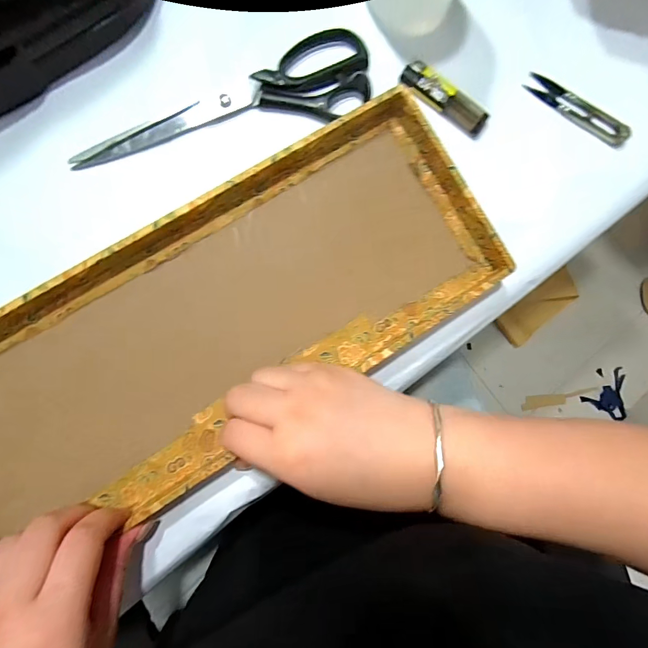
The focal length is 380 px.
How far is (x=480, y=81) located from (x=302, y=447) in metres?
0.34

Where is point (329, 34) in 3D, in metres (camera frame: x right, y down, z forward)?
(0.005, -0.235, 0.317)

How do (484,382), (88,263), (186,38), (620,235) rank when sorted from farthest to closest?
1. (620,235)
2. (484,382)
3. (186,38)
4. (88,263)

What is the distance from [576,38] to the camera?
363 millimetres

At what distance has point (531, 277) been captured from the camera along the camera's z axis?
342 millimetres

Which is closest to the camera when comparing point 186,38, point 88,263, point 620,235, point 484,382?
point 88,263

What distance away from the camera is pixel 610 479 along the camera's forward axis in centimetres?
21.5

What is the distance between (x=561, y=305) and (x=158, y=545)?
45.73 inches

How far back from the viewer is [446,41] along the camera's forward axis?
338 millimetres

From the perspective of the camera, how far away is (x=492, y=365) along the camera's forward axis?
42.52 inches

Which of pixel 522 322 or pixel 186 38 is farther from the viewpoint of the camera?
pixel 522 322

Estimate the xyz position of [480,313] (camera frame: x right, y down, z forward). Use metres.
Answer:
(0.135, -0.008, 0.332)

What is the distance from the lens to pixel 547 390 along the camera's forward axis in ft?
3.58

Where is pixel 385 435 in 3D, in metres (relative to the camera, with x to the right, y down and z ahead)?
(0.035, 0.065, 0.221)

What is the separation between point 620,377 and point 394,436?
123.0 cm

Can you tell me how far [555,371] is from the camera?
1.10 metres

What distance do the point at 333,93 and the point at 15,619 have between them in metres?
0.39

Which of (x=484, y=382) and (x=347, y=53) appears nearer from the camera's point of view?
(x=347, y=53)

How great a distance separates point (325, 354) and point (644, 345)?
1275 millimetres

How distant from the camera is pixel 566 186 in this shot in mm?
398

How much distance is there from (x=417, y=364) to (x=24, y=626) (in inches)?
11.32

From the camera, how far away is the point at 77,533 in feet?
0.73
